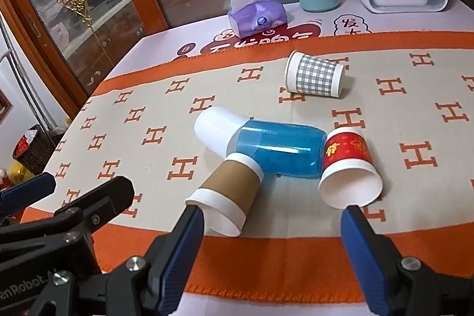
Input: The white cup at [215, 128] is fixed in place; which horizontal direction should the red paper cup at [349, 172] be shifted to reach it?
Output: Left.
Input: hey, quick one: if someone slid the grey checked cup at [315, 79] over to the red paper cup at [349, 172], would it be getting closer to the camera or farther from it?
Output: Closer.
Input: Considering only the vertical axis of the image, is the blue plastic cup at [278, 151] down or up from the grey checked cup at [315, 79]?
Output: Down.
Input: As the image shows it, is the white cup at [215, 128] left or right of the grey checked cup at [315, 79]?
Output: Left.
Input: right or left: where does the red paper cup at [349, 172] have to go to get to the brown paper cup at [227, 190]?
Output: Left.
Input: If the brown paper cup at [227, 190] were slid to the grey checked cup at [315, 79], which way would it move in the image, down or up?
Output: Up.
